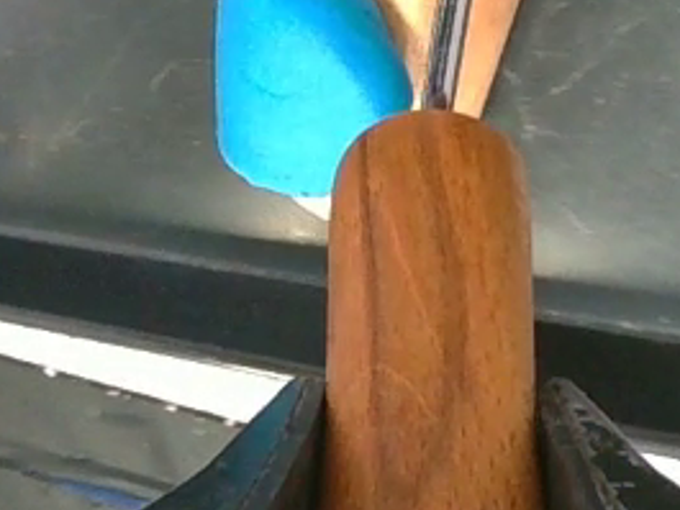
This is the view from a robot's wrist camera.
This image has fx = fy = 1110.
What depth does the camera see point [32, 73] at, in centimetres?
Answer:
About 30.1 centimetres.
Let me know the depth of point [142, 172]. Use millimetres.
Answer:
I'd say 305 millimetres.
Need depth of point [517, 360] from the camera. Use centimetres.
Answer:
It's about 12.9 centimetres away.
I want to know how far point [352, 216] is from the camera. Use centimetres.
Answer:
Approximately 14.5 centimetres.
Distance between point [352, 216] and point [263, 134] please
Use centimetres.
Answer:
5.8 centimetres
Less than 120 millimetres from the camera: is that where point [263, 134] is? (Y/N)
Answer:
N
